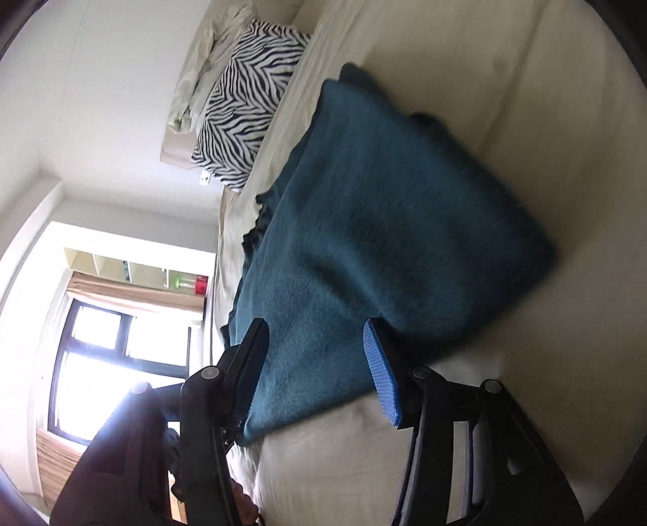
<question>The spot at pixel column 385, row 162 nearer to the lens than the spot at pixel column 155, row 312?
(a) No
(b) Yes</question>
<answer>(b)</answer>
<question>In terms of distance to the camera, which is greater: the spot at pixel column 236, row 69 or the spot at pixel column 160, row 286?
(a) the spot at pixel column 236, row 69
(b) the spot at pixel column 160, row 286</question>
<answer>(b)</answer>
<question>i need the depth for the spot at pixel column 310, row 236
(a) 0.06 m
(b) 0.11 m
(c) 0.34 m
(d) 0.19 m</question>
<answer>(d)</answer>
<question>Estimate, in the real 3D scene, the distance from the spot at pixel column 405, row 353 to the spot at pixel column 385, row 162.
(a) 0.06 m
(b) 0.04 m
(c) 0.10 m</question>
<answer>(c)</answer>
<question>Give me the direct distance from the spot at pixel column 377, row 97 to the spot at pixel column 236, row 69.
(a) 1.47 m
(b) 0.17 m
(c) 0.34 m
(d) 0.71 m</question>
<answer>(d)</answer>
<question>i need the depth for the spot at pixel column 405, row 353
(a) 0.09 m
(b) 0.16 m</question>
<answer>(a)</answer>
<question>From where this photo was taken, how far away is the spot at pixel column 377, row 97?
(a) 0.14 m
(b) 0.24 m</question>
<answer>(a)</answer>
